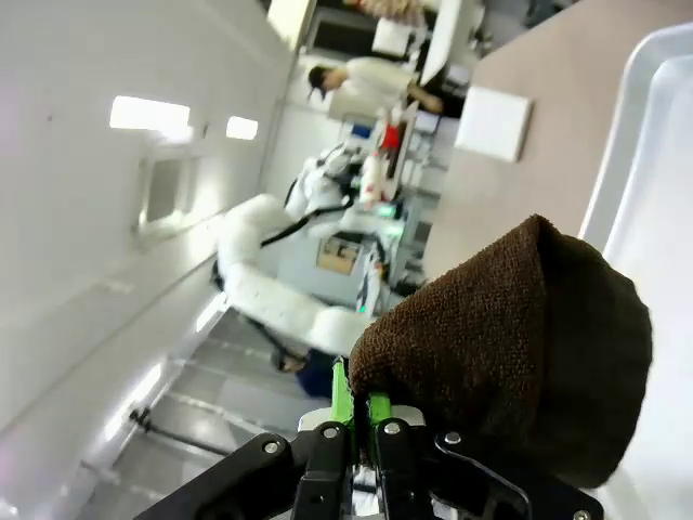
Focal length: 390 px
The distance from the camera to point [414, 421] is 4.3 inches.
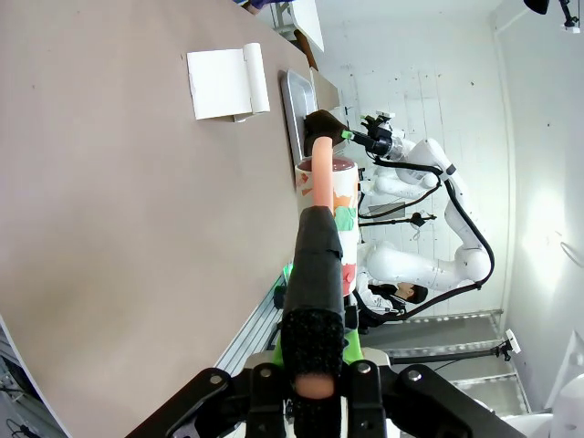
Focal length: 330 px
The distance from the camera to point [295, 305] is 3.9 inches.
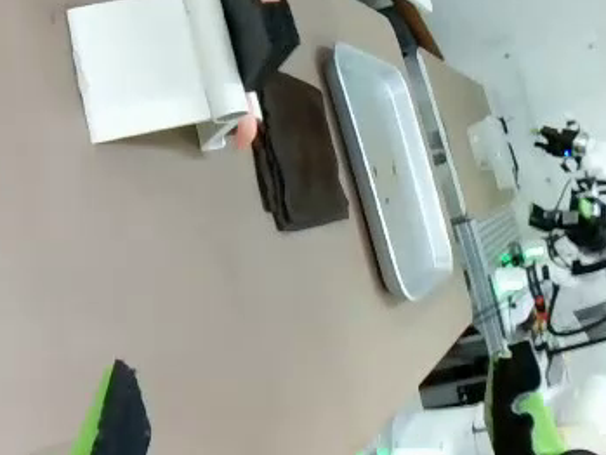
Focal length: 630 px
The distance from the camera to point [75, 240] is 15.0 inches.
